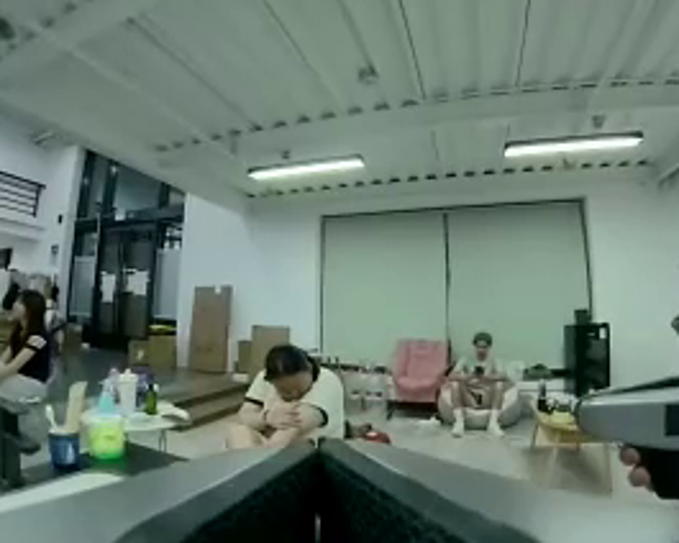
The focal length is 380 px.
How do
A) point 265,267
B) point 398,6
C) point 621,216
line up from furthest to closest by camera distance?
point 265,267, point 621,216, point 398,6

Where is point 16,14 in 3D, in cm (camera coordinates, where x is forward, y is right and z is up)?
(163.3, -197.5, 157.7)

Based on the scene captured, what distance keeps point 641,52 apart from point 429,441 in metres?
3.642

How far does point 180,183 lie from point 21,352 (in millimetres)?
2665

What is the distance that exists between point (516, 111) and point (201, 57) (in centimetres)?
238.2

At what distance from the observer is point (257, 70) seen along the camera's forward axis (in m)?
2.515

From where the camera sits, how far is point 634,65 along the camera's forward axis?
7.310 feet

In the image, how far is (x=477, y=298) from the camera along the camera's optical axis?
4678 millimetres

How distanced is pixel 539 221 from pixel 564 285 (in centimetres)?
84.3

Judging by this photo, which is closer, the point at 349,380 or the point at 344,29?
the point at 344,29

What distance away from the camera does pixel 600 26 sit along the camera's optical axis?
6.258ft

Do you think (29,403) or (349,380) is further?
(349,380)

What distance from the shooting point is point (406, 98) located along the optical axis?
2903mm

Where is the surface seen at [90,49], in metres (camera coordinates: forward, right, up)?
(2.094, -1.683, 1.506)

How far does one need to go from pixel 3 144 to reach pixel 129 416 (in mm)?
6784

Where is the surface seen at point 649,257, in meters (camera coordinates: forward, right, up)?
(3.996, 3.713, 0.125)

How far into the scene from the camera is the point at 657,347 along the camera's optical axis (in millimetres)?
3864

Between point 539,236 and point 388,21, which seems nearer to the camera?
point 388,21

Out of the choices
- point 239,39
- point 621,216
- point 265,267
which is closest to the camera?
point 239,39

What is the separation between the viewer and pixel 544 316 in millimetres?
4413

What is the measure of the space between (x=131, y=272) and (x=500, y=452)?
5382mm

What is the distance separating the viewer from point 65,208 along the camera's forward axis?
528.8 centimetres

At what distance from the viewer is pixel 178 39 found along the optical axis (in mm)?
2119
